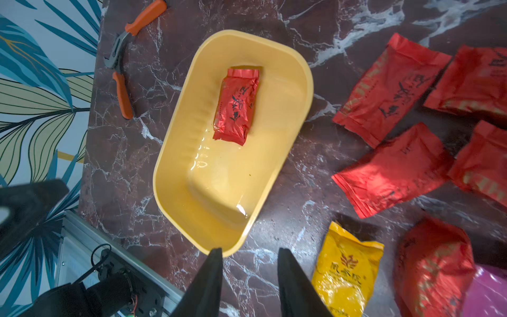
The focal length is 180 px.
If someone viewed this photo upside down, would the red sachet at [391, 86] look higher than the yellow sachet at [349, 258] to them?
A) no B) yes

A

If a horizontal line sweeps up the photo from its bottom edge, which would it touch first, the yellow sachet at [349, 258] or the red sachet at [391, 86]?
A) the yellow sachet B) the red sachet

A

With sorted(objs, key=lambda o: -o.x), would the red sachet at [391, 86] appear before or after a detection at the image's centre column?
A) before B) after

A

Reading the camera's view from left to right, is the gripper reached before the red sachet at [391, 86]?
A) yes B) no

A

